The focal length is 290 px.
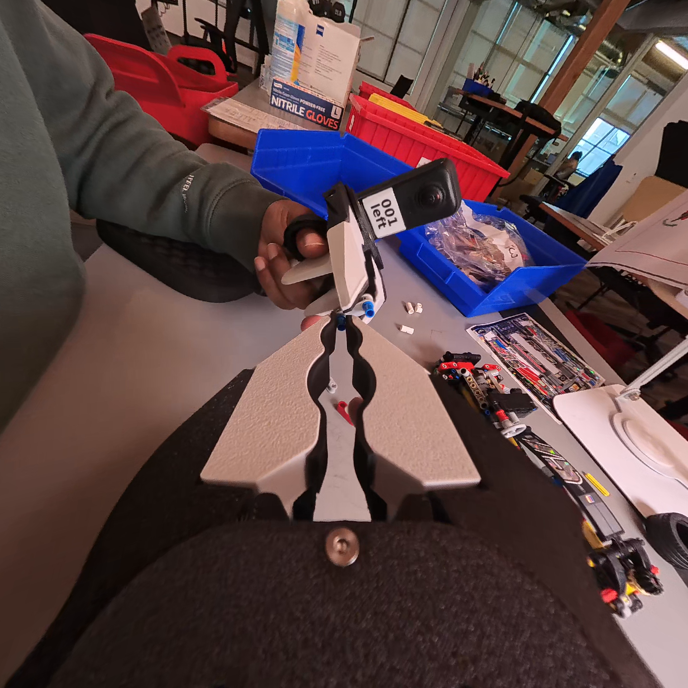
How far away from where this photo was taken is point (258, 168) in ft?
1.444

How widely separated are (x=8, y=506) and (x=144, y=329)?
137 millimetres

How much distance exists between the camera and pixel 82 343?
22.2 centimetres

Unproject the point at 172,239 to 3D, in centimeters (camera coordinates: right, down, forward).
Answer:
(-18.5, -11.3, 31.1)

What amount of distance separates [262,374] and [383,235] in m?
0.229

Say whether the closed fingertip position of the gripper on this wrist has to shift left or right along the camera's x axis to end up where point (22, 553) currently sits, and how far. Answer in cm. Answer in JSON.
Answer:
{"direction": "left", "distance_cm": 15.7}

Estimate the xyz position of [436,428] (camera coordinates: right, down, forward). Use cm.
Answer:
(2.4, 2.2, 7.6)

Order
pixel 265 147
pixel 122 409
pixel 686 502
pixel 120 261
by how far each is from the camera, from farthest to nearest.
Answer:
1. pixel 265 147
2. pixel 686 502
3. pixel 120 261
4. pixel 122 409

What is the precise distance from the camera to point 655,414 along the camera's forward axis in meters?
0.429

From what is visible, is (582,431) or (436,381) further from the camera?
(582,431)

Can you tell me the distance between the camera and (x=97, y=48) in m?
0.570

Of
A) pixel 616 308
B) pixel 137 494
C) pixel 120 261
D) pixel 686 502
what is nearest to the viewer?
pixel 137 494

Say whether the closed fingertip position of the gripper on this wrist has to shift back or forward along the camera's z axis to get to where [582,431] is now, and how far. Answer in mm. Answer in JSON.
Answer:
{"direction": "forward", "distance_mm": 194}

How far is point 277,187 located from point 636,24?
6.279 m

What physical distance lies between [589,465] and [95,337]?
1.614 feet

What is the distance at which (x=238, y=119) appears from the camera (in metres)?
0.614

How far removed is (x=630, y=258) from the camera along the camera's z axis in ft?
1.241

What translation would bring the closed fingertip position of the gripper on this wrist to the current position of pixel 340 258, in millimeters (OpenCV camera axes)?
(-2, -34, 11)

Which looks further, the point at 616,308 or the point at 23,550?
the point at 616,308

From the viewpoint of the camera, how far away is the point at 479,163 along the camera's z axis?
71.1 centimetres

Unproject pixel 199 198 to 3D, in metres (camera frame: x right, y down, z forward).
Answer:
(-0.140, -0.141, 0.281)

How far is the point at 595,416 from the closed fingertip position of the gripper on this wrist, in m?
0.412

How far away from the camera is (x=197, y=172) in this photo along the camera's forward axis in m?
0.286

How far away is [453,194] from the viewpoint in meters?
0.236

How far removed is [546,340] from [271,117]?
0.817 m

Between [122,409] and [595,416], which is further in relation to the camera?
[595,416]

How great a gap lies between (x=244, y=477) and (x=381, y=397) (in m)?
0.042
